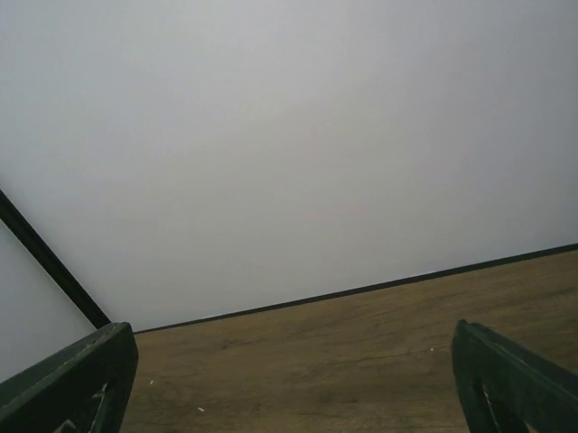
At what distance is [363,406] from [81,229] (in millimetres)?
733

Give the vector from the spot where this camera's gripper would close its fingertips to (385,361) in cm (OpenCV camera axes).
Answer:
(15.9, 20.4, 48.1)

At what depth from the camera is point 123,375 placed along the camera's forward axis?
9.0 centimetres

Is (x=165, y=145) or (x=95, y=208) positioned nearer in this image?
(x=165, y=145)

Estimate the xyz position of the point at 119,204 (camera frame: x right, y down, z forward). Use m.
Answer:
(-0.375, -0.027, 0.784)

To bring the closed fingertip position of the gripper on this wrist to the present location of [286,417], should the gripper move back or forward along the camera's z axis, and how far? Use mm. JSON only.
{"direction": "forward", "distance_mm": 467}

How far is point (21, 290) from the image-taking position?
2.758ft

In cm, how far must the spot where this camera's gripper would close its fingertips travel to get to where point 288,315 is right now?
70.3

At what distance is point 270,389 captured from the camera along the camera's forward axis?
62.4 cm

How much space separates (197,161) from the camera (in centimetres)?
69.6

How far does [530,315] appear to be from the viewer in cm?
54.0

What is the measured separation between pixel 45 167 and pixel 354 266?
0.71 meters

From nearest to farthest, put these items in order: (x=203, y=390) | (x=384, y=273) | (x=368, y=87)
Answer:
(x=368, y=87) < (x=203, y=390) < (x=384, y=273)

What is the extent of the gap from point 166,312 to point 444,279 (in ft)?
2.28

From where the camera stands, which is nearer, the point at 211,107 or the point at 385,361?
the point at 385,361

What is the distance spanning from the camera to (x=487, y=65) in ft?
1.74

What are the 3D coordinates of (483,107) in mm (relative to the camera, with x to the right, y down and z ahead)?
(315, -174, 560)

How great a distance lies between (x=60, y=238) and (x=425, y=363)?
86.6cm

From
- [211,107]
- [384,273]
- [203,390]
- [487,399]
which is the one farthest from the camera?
[384,273]

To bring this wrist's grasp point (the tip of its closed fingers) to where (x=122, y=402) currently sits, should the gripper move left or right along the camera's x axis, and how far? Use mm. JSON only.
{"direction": "left", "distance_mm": 44}

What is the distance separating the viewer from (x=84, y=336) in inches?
37.57

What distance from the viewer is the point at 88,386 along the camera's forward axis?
0.07m

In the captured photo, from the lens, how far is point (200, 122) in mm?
654

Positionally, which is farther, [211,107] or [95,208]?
[95,208]

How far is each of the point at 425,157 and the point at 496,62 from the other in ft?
0.57

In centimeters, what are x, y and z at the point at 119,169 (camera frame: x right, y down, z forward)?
(-35.2, -9.9, 73.6)

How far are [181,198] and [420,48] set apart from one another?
0.53 metres
